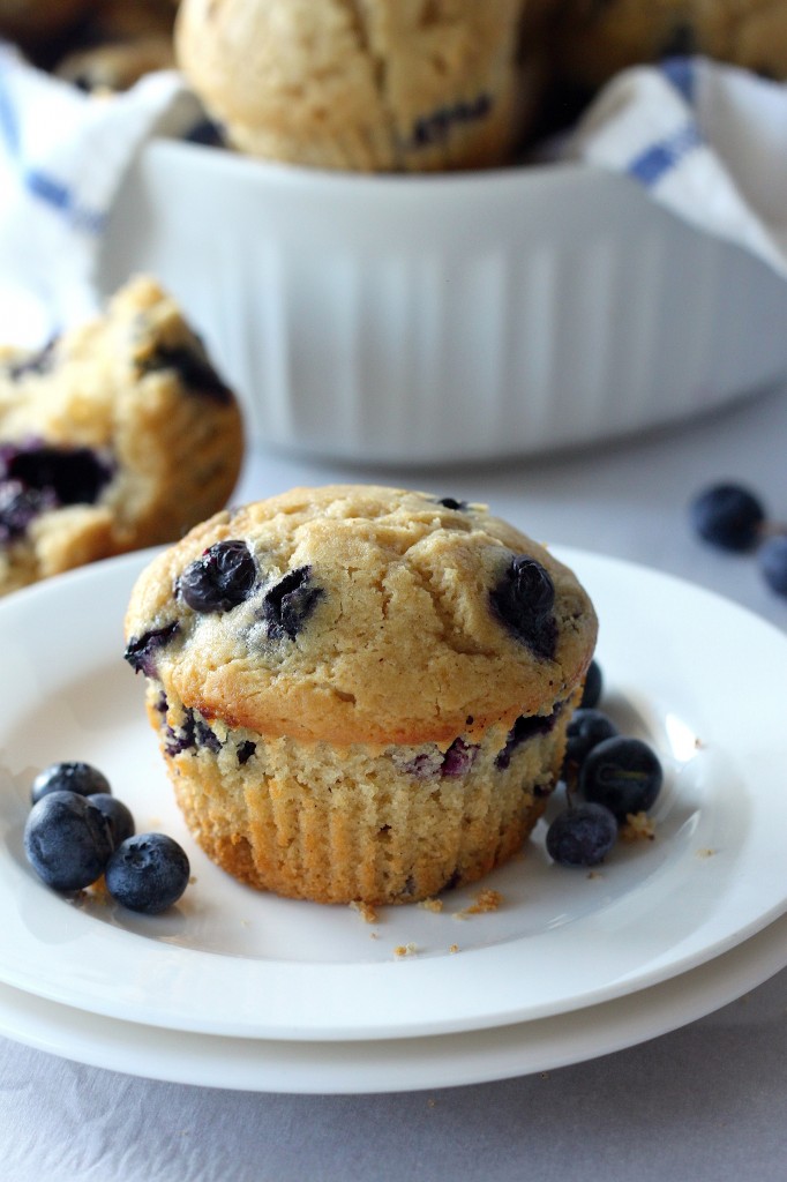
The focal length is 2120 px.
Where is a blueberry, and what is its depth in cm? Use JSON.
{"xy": [527, 604], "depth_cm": 32.4}
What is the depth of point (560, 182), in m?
0.447
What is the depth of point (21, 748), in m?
0.357
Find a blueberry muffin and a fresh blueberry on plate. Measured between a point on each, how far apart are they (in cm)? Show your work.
Blueberry muffin: at (359, 687), depth ≈ 31.4 cm
Fresh blueberry on plate: at (67, 840), depth ≈ 32.0 cm
Gap across the image ≈ 5.0 cm
Depth gap = 32.0 - 31.4 = 0.6 cm
Distance = sqrt(gap across the image^2 + depth gap^2) = sqrt(5.0^2 + 0.6^2) = 5.0 cm
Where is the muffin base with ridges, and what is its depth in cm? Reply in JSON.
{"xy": [357, 806], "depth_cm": 32.6}
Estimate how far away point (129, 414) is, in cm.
43.1
